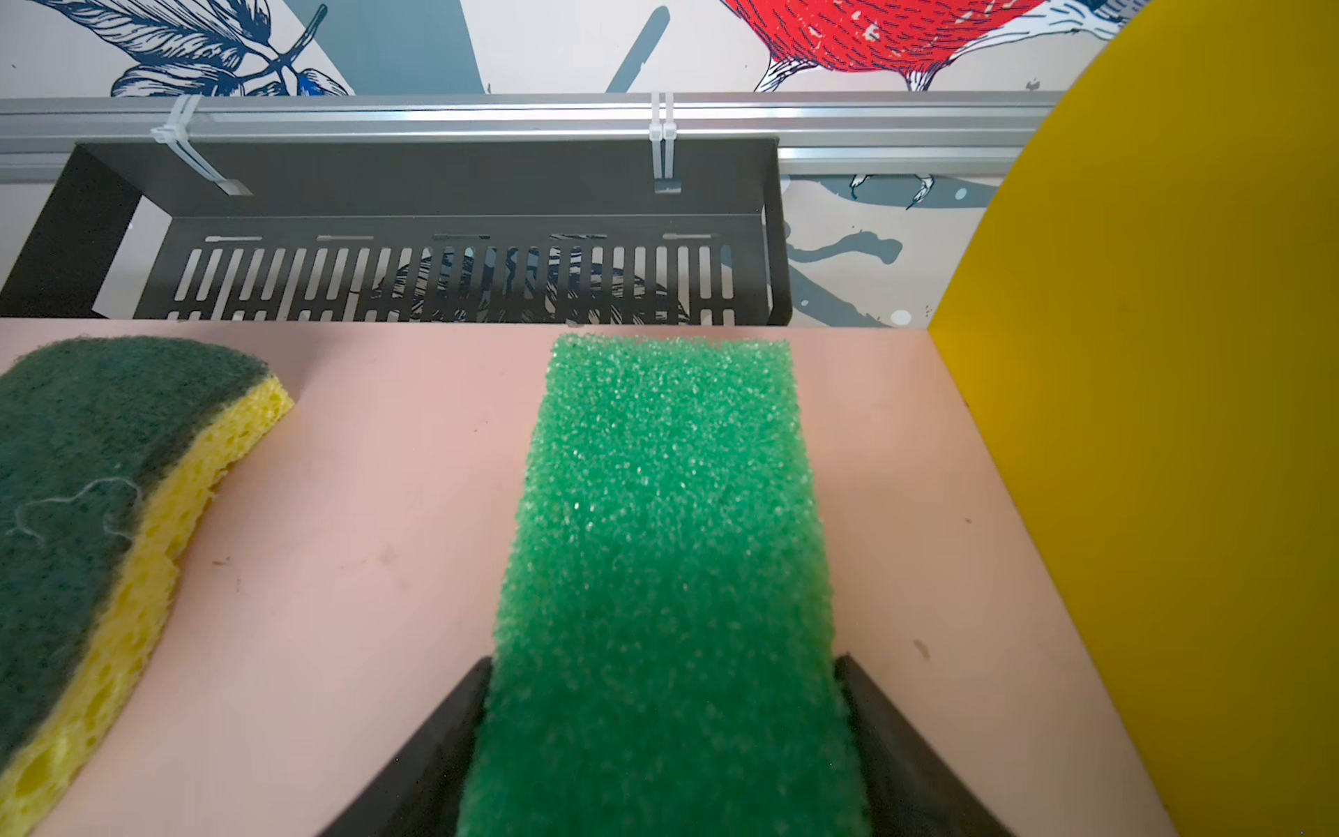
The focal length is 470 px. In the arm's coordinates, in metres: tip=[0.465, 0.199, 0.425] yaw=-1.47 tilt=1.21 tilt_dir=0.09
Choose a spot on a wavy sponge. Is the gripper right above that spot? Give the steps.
Wavy sponge: pixel (132, 416)
Where the gripper would land: (668, 691)
Offset right in the image ≈ -0.133 m
Offset up in the image ≈ 0.050 m
Image right, in the arm's axes = (cos(yaw), sin(yaw)) = (cos(-1.47), sin(-1.47)) = (0.101, -0.995)
Image up, in the arm's axes = (-sin(yaw), cos(yaw)) = (0.995, 0.101)
Move = offset right × image right + offset up × image up = -0.133 × (0.101, -0.995) + 0.050 × (0.995, 0.101) = (0.036, 0.137) m
Goal = tip + move = (0.465, 0.199) + (0.036, 0.137) = (0.501, 0.336) m
Length of the move = √(0.036² + 0.137²) = 0.142 m
Lined up (within 0.02 m)? 0.142 ≥ 0.02, so no
